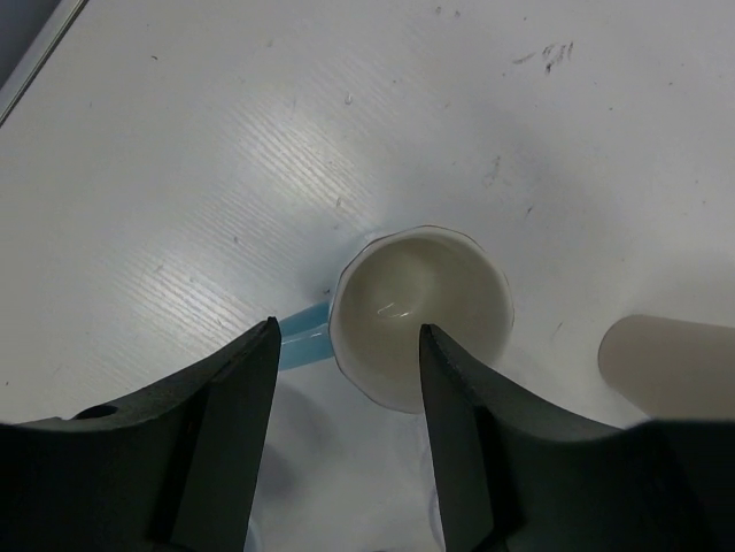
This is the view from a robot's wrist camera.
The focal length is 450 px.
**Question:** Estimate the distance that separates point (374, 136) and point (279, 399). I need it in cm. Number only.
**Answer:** 19

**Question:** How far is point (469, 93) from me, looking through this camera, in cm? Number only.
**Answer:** 30

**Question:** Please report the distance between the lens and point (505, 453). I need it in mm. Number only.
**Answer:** 61

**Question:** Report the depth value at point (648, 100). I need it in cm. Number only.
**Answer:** 31

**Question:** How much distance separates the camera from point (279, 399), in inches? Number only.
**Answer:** 12

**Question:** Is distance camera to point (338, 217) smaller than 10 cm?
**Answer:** no

